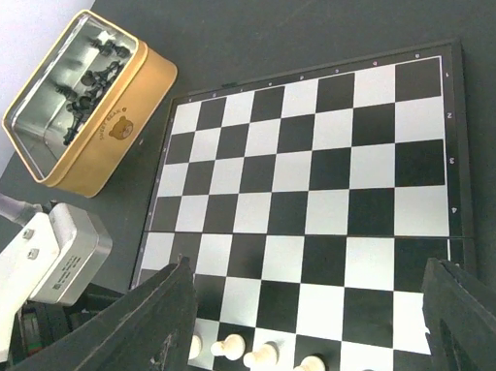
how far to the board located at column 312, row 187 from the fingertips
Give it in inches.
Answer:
approx. 7.2 in
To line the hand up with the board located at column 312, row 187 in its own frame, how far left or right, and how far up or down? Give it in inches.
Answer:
right by 0.2 in / down by 2.9 in
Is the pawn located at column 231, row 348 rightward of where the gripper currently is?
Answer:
no
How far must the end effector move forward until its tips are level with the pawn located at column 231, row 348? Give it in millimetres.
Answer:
approx. 99 mm
